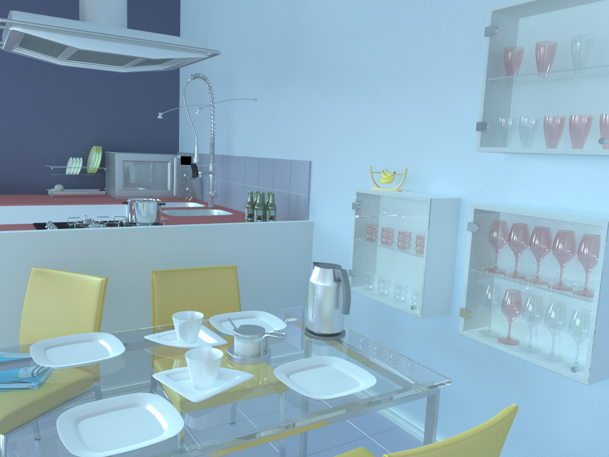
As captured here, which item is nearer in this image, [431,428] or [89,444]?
[89,444]

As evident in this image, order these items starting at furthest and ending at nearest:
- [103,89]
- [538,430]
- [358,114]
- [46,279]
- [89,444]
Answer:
[103,89], [358,114], [46,279], [538,430], [89,444]

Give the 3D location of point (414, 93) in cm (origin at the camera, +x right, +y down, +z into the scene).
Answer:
(45, -55, 216)

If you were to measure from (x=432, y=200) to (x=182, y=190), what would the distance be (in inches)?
111

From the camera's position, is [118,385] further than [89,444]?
Yes

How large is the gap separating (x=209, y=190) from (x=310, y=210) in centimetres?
109

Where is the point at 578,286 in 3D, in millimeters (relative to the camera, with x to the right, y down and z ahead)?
(749, 159, 1443)

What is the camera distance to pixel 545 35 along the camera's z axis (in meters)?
1.50

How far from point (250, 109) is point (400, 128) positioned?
1.45 meters

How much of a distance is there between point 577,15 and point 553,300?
0.78 metres

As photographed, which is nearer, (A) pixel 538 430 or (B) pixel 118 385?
(B) pixel 118 385

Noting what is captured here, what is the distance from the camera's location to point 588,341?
1.42 meters

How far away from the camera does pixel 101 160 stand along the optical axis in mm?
4306

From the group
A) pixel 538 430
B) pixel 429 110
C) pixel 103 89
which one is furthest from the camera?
pixel 103 89

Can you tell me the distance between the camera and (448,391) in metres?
2.07

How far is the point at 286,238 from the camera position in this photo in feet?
9.08

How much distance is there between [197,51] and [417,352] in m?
1.65

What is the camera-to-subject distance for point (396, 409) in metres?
2.33

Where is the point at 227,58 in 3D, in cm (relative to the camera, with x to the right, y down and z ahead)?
(-54, -120, 370)

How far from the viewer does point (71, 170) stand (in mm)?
4071

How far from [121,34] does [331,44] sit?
39.7 inches

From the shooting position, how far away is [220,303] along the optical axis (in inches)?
82.3

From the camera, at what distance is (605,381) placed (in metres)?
1.55
